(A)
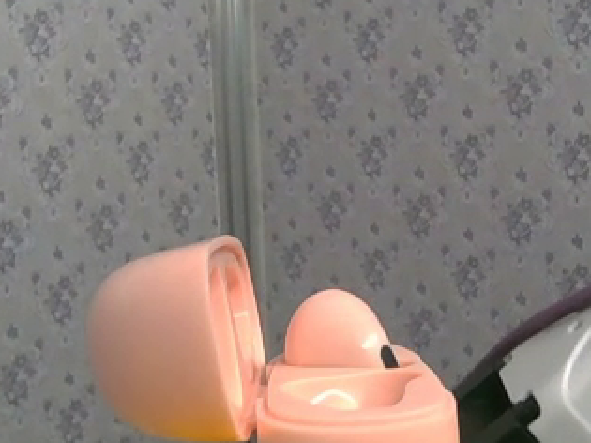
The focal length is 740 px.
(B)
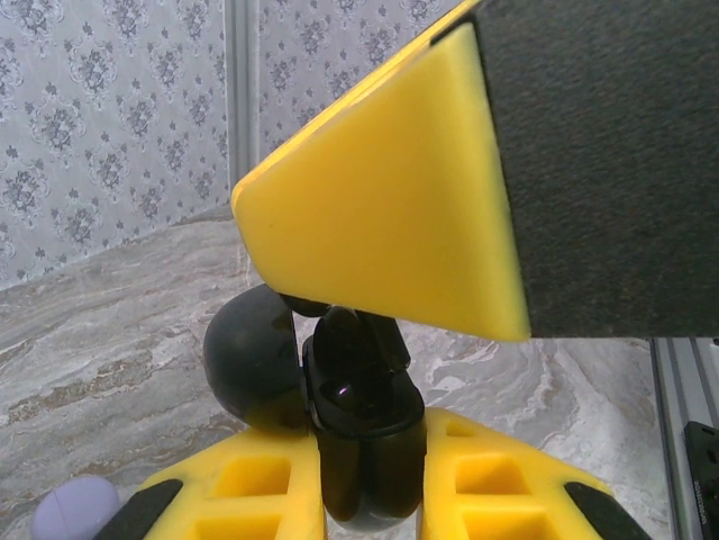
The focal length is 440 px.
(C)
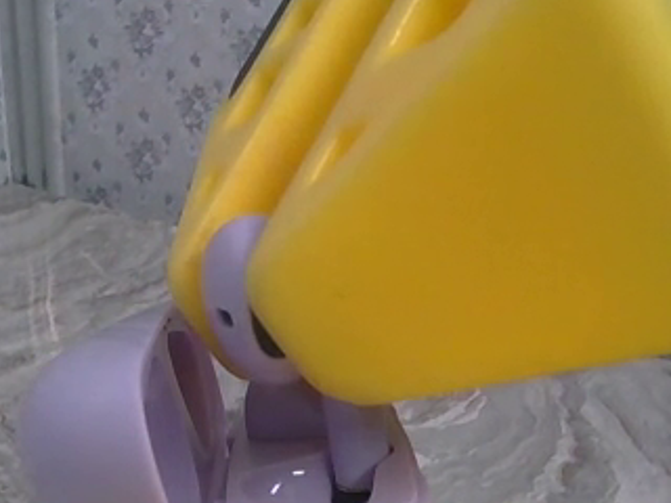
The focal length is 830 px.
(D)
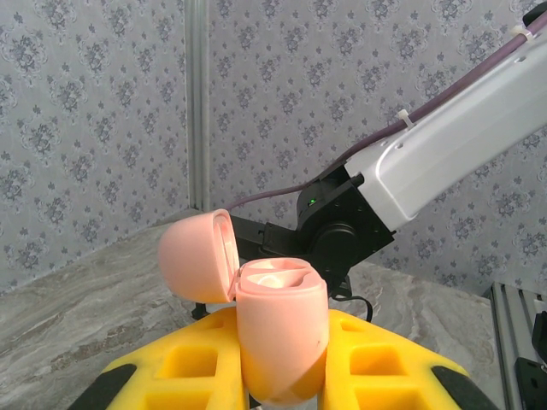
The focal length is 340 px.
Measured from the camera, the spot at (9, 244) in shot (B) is 528 millimeters away.
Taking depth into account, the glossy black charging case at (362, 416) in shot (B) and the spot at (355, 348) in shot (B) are 14 millimeters apart.
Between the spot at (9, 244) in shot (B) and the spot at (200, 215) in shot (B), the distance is 280 millimeters.
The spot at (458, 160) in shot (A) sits 779 millimeters from the camera.
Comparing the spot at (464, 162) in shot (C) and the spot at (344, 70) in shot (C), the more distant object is the spot at (344, 70) in shot (C).
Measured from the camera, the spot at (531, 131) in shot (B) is 46 millimeters away.
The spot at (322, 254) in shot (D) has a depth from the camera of 253 millimeters.
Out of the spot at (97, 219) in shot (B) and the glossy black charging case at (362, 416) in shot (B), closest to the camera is the glossy black charging case at (362, 416) in shot (B).
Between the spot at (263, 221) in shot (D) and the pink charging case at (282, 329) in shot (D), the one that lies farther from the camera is the spot at (263, 221) in shot (D).
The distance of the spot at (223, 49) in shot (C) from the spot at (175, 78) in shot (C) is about 63 millimeters.
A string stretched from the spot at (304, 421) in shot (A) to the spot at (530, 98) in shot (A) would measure 712 millimeters.
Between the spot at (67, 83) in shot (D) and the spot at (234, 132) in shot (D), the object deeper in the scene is the spot at (234, 132) in shot (D).
